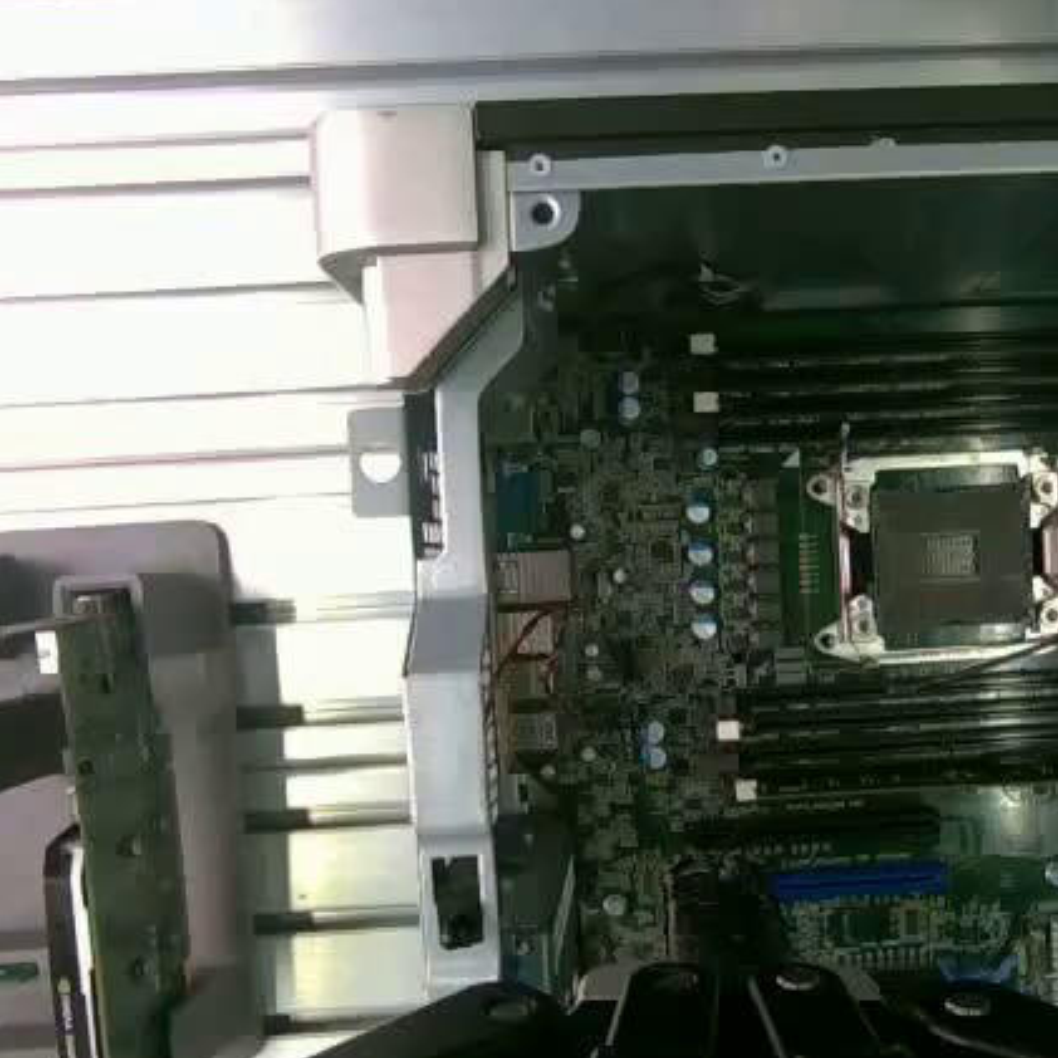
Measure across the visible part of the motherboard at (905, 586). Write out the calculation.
Actual span ≈ 24.1 cm
Endpoints: (899, 312), (915, 970)
Apparent span = sqrt((915 - 899)^2 + (970 - 312)^2) = 658 px
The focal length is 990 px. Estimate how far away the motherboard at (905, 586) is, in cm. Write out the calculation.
Depth = focal length * actual span / apparent span = 990 * 24.1 / 658 = 36.3 cm
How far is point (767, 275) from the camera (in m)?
0.309
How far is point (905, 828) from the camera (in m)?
0.360
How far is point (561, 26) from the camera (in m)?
0.364
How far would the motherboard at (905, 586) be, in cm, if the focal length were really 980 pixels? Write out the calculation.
Depth = focal length * actual span / apparent span = 980 * 24.1 / 658 = 35.9 cm
